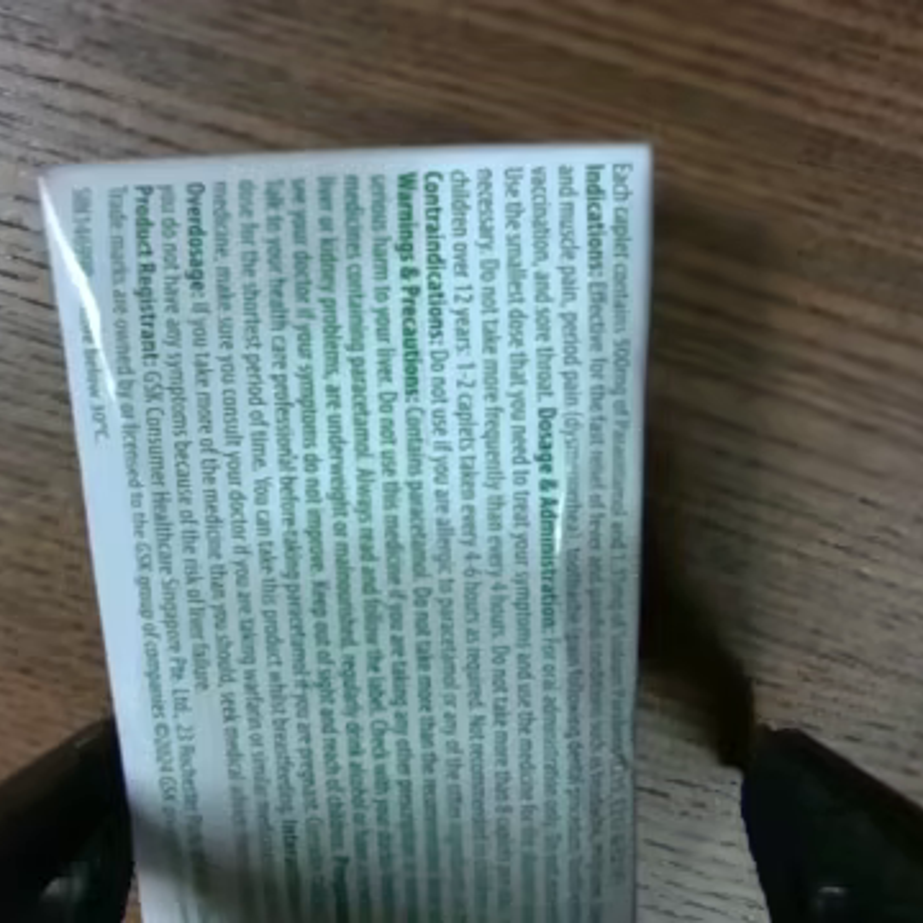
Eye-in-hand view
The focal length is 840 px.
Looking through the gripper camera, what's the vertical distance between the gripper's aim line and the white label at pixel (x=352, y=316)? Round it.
0.05 m up
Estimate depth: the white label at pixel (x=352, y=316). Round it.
0.07 m
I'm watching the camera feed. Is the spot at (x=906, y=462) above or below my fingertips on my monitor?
above
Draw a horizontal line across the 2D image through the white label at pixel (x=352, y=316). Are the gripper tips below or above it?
below
